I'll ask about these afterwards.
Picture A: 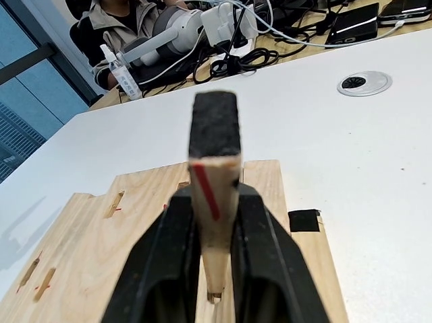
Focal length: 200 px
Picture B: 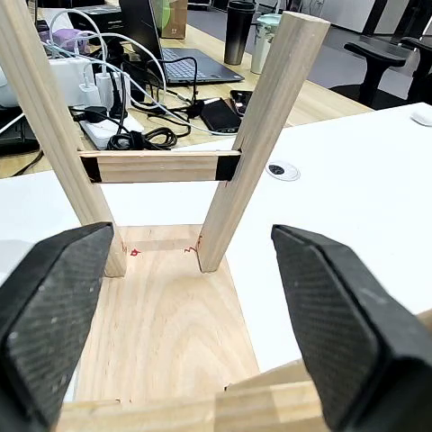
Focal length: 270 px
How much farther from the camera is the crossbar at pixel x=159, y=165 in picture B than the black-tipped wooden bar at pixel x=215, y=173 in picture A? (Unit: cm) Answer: 15.6 cm.
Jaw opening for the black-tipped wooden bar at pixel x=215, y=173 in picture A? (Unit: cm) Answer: 1.4 cm.
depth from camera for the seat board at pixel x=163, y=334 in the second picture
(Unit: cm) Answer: 24.9 cm.
